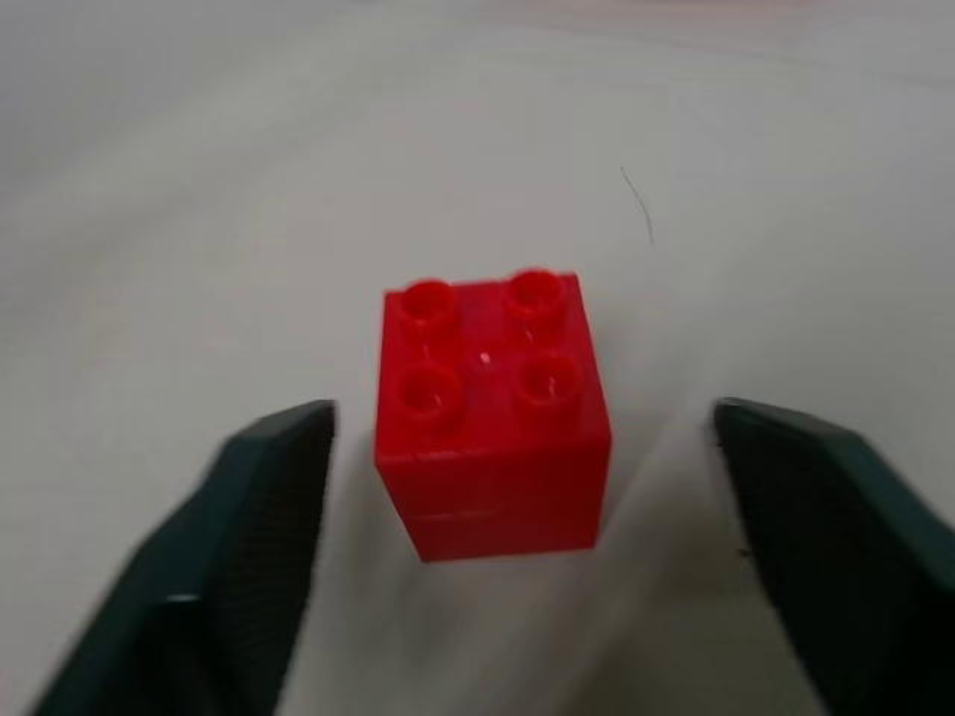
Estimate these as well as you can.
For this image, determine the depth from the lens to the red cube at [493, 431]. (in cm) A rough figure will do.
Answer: approx. 7 cm
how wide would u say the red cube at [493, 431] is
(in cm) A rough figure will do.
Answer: approx. 3 cm
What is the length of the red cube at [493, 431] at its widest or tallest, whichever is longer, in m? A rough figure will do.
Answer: approx. 0.04 m
